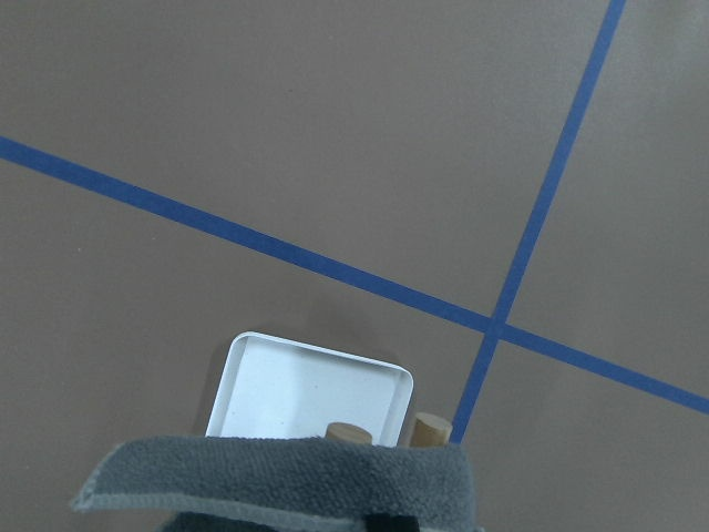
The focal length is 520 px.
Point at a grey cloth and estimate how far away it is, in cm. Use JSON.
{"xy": [314, 484], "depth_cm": 15.2}
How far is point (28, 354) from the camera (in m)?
0.256
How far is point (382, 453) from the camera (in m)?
0.160
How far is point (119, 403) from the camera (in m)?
0.267
